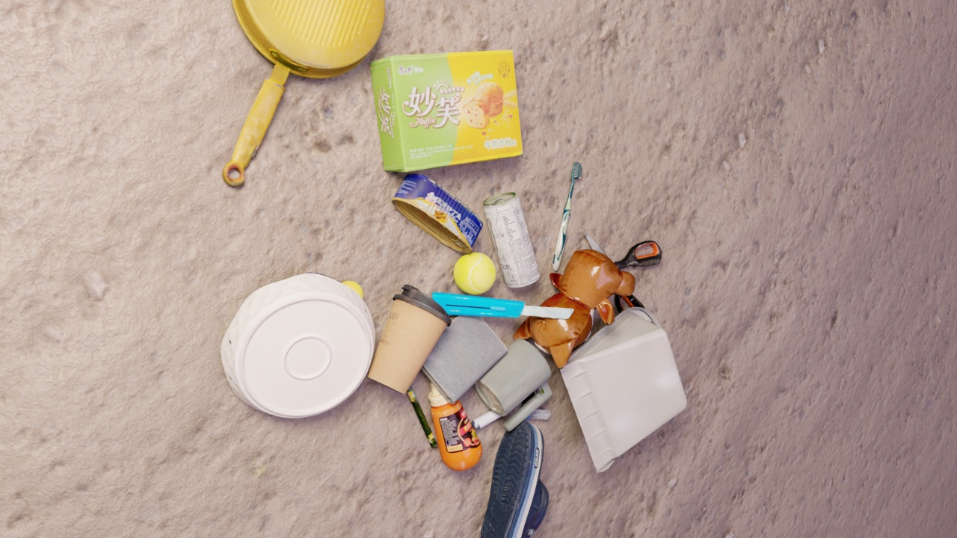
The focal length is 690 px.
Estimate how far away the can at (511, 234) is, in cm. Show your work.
Edge pixels: (498, 194), (524, 287)
Real size across the view ≈ 15.5 cm
Apparent size = √((524 − 498)² + (287 − 194)²) = 97 px
Depth = focal length × real size ÷ apparent size = 690 × 15.5 ÷ 97 = 110.3 cm
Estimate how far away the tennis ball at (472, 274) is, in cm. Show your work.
Edge pixels: (453, 274), (496, 274)
Real size across the view ≈ 6.7 cm
Apparent size = 496 − 453 = 43 px
Depth = focal length × real size ÷ apparent size = 690 × 6.7 ÷ 43 = 107.5 cm
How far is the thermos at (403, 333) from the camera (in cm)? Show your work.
Edge pixels: (429, 296), (376, 381)
Real size across the view ≈ 14.5 cm
Apparent size = √((429 − 376)² + (381 − 296)²) = 100 px
Depth = focal length × real size ÷ apparent size = 690 × 14.5 ÷ 100 = 100.0 cm
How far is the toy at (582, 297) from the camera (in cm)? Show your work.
Edge pixels: (609, 257), (544, 349)
Real size across the view ≈ 18.6 cm
Apparent size = √((609 − 544)² + (349 − 257)²) = 113 px
Depth = focal length × real size ÷ apparent size = 690 × 18.6 ÷ 113 = 113.6 cm
